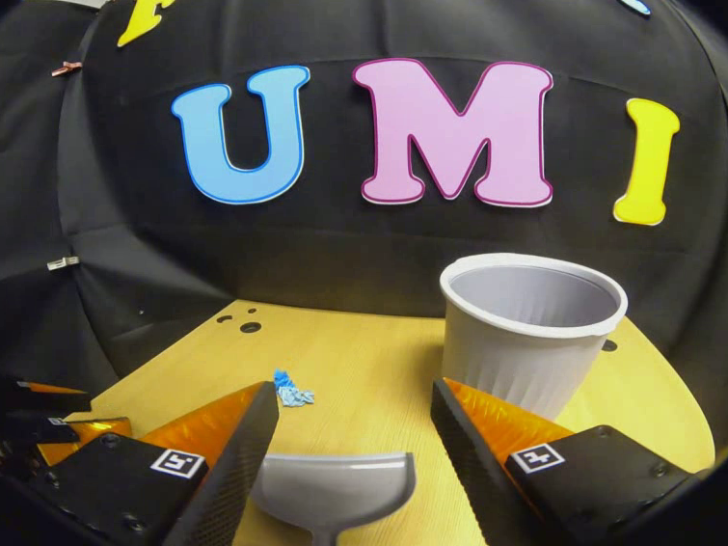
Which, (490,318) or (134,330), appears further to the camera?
(134,330)

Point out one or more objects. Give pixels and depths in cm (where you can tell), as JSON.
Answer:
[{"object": "bin", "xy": [529, 327], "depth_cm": 22.8}, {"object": "dustpan", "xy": [333, 488]}, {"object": "trash", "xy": [291, 391], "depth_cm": 45.0}]

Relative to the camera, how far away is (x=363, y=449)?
0.358 meters

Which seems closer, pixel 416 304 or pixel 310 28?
pixel 310 28

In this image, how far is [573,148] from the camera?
1.391 feet

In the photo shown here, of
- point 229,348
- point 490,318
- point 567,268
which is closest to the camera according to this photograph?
point 490,318

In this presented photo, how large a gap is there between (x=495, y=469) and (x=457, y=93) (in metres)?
0.560

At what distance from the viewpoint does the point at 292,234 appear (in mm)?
633

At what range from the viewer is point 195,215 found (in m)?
0.640

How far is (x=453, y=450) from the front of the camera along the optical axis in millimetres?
105

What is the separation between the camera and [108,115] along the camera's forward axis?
0.521 meters

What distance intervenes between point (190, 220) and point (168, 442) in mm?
700

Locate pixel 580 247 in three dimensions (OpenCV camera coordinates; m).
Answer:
(0.445, -0.050, 0.513)

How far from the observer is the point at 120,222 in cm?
63.3

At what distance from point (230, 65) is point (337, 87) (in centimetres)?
24.5

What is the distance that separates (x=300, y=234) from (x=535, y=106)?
55.0cm

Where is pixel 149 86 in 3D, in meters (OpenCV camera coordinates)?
(-0.521, -0.510, 0.476)

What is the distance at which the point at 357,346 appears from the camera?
24.24 inches
